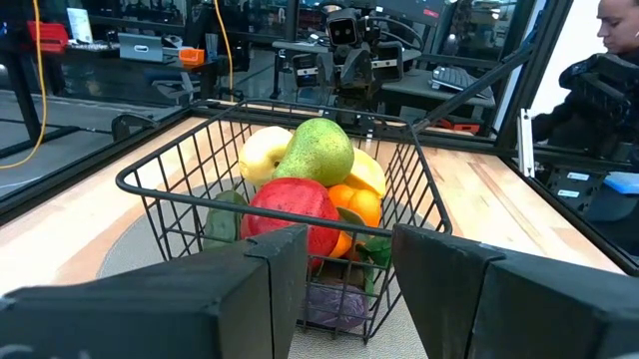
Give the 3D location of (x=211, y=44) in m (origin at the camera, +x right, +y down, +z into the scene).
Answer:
(-0.773, -0.961, 2.231)

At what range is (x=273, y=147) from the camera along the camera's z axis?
1.333 feet

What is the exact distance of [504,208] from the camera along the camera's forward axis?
55.0cm

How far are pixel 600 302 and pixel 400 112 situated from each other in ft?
4.145

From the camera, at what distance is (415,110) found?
1.196 meters

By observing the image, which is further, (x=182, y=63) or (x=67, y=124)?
(x=67, y=124)

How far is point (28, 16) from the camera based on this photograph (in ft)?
5.816

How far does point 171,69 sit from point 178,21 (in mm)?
1234

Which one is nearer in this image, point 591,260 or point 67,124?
point 591,260

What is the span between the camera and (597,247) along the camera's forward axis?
475mm

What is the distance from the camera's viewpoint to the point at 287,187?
0.280 metres

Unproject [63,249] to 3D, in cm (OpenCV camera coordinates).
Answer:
(-27.5, 7.1, 33.9)

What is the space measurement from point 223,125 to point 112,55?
1395mm

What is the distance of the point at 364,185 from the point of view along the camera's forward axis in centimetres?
39.7

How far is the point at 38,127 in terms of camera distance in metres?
2.179

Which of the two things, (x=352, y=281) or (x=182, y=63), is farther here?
(x=182, y=63)

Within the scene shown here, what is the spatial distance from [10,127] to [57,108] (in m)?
0.612
